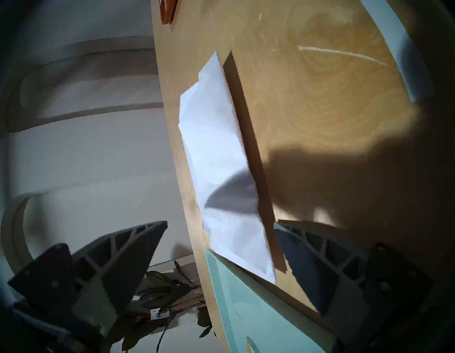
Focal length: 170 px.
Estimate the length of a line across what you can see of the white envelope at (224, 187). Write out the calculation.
True span ≈ 16.4 cm
Opposite edges: (198, 80), (244, 268)
Span in pixels = √((244 - 198)² + (268 - 80)²) = 194 px
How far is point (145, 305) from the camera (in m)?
1.057
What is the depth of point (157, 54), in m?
0.466
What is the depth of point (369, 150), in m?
0.060
